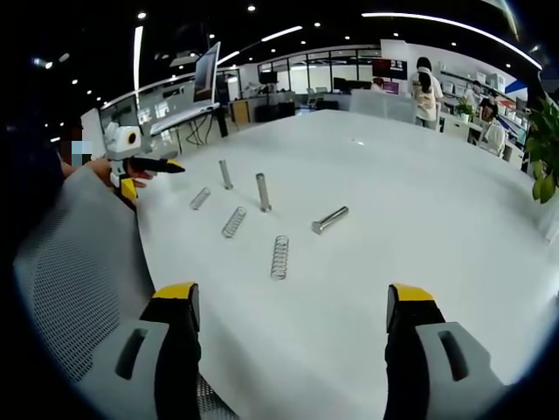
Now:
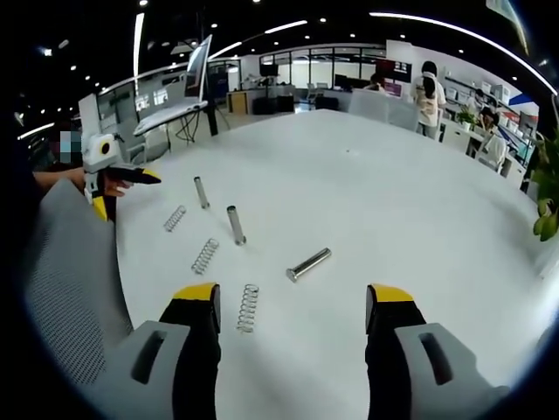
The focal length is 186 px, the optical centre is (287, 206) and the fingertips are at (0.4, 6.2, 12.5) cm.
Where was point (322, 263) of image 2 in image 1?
[342, 217]
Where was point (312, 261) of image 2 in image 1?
[333, 216]
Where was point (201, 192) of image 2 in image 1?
[225, 174]
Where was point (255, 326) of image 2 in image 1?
[287, 272]
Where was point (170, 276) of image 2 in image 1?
[200, 243]
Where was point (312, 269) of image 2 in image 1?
[333, 222]
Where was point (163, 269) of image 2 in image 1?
[192, 239]
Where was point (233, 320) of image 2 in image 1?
[267, 270]
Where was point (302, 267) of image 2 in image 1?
[325, 220]
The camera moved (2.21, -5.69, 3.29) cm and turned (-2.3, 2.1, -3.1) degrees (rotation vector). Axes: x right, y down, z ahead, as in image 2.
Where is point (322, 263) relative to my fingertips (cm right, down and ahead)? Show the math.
Match in image 1: (342, 217)
Lens distortion: small
Without the rotation = (342, 217) rotated by (2.3, -2.1, 3.1) degrees = (334, 212)
Disparity in y = 212 - 263 = -51 px
Pixels from centre = 212 - 206 = 6 px
Depth = (focal length * move down - pixels from centre * move ahead) / disparity = (186 * (-5.69) - 6 * 3.29) / (-51) = (-1058.34 - 19.74) / (-51) = -1078.08 / (-51) = 21.1 cm
Right of the camera ≈ 4.3 cm
Down from the camera ≈ 6.8 cm
Offset = (right, down, depth) - fingertips = (4.3, 6.8, 21.1) - (0.4, 6.2, 12.5) = (3.9, 0.6, 8.6) cm
Would the fingertips close on that exact spot? no
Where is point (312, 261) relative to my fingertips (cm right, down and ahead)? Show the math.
Match in image 1: (333, 216)
Lens distortion: small
Without the rotation = (333, 216) rotated by (2.3, -2.1, 3.1) degrees = (325, 211)
Disparity in y = 211 - 261 = -50 px
Pixels from centre = 211 - 206 = 5 px
Depth = (focal length * move down - pixels from centre * move ahead) / disparity = (186 * (-5.69) - 5 * 3.29) / (-50) = (-1058.34 - 16.45) / (-50) = -1074.79 / (-50) = 21.5 cm
Right of the camera ≈ 3.0 cm
Down from the camera ≈ 6.6 cm
Offset = (right, down, depth) - fingertips = (3.0, 6.6, 21.5) - (0.4, 6.2, 12.5) = (2.6, 0.4, 9.0) cm
Would the fingertips close on that exact spot? no
